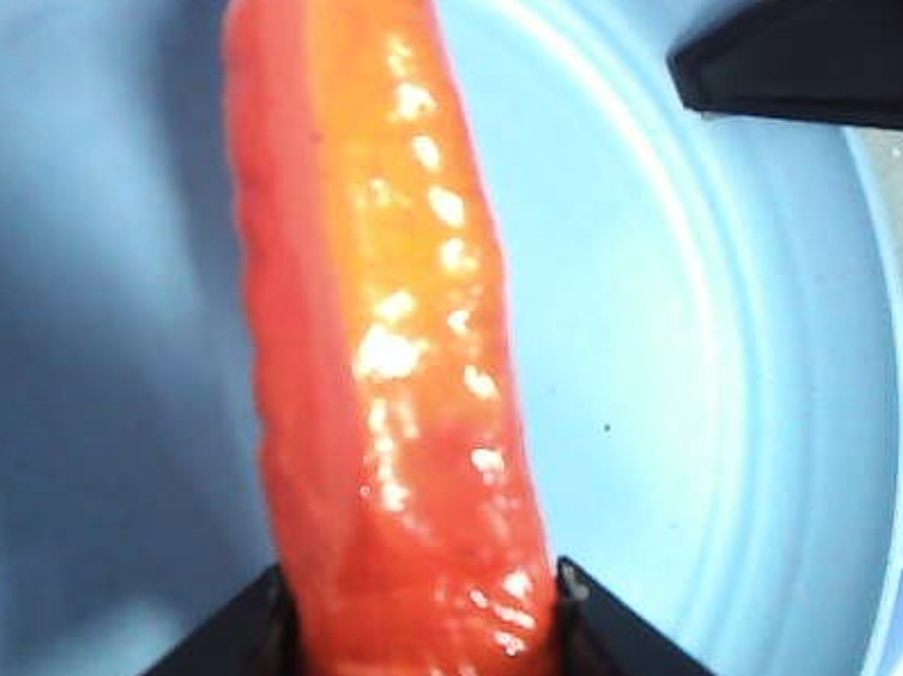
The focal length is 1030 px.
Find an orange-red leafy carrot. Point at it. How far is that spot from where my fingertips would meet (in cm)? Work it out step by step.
Where the fingertips would meet: pixel (427, 592), depth ≈ 13.3 cm
Orange-red leafy carrot: pixel (377, 359), depth ≈ 11.2 cm
Forward = object depth − fingertip depth = 11.2 − 13.3 = -2.1 cm
Right of the fingertips ≈ -0.5 cm
Down from the fingertips ≈ -3.0 cm
Straight-line distance = √(forward² + right² + down²) = √((-2.1)² + (-0.5)² + (-3.0)²) = 3.7 cm
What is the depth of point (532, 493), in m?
0.118
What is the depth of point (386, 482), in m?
0.110
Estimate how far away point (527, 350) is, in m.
0.192
